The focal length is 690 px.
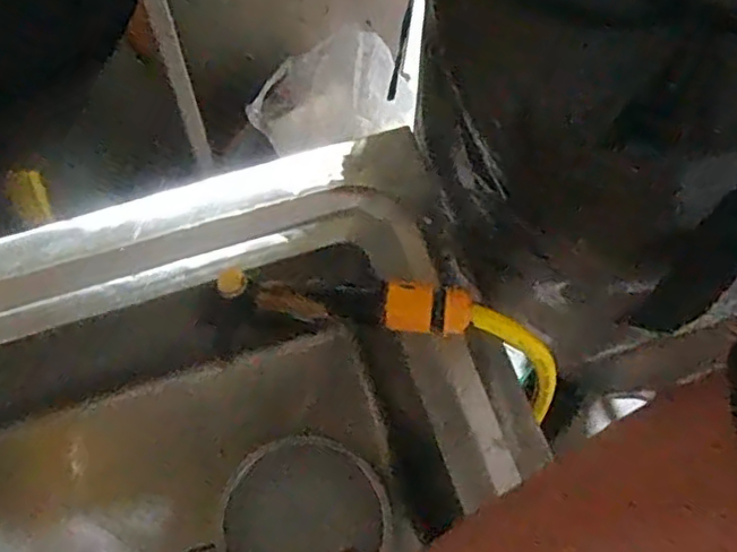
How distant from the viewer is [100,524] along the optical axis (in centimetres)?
63.6

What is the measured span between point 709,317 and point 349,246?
25.9 centimetres

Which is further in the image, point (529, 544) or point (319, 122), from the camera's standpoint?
point (319, 122)

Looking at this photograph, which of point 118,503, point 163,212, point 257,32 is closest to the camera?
point 163,212

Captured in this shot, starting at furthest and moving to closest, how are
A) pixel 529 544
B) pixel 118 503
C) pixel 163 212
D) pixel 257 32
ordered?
pixel 257 32 > pixel 118 503 > pixel 163 212 > pixel 529 544

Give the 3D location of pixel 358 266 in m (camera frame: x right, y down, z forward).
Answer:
(-0.008, -0.007, 0.522)

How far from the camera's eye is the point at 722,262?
13.57 inches

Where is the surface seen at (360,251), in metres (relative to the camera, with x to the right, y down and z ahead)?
(-0.006, -0.018, 0.524)

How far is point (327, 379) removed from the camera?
2.320ft

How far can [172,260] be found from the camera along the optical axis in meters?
0.506

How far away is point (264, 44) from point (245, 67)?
44 millimetres

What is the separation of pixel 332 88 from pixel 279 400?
0.525 metres

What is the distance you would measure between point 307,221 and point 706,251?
0.912ft

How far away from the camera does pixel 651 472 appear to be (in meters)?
0.286

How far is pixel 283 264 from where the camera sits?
1.704 ft

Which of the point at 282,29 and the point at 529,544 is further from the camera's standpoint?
the point at 282,29

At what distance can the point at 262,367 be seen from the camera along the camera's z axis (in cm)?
69.7

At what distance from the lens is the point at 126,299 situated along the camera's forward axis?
0.502 m

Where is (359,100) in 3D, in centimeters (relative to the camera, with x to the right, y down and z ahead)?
(-1.4, -25.5, 101.1)

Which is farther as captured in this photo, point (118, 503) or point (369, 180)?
point (118, 503)

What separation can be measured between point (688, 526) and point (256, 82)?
0.921 metres

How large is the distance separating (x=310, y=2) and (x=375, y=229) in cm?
62.1

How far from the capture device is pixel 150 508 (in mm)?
654
